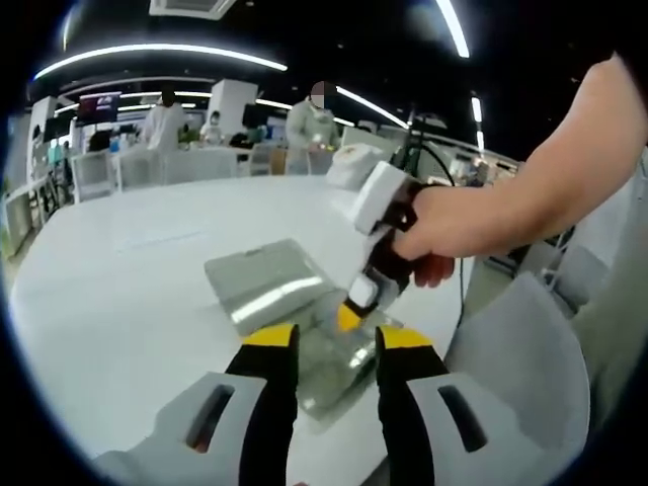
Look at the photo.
**What's the spatial distance between point [495, 137] and point [456, 135], in mm?**
1050

**What depth would a depth sensor at the camera report for point [203, 368], in mm?**
183

**Give me the depth of point [237, 116]. [mm]**
3843

**How far from the camera would you say point [456, 135] is, in mm?**
4066

**is point [335, 378] more distant from the lens than point [441, 319]**
Nope.

